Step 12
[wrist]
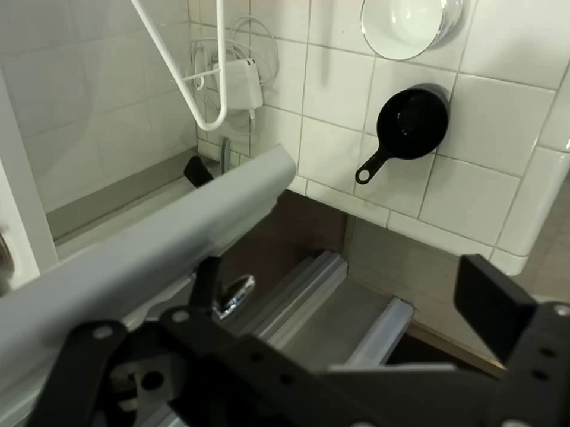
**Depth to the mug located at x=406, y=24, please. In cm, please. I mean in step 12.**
49.2

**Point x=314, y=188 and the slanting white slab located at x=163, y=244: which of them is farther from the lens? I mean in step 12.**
point x=314, y=188

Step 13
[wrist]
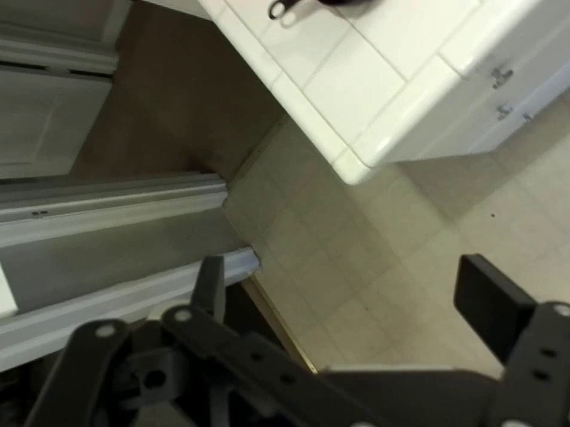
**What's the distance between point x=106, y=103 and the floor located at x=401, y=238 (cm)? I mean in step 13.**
187.3

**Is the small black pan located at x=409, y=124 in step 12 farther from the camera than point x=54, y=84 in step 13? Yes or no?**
no

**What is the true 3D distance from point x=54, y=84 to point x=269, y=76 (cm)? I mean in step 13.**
193.5

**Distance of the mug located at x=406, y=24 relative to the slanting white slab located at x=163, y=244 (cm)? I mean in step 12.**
45.4

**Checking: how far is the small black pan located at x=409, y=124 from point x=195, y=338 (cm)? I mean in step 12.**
56.4

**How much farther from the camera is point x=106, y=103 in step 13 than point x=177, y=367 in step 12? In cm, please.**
240.4

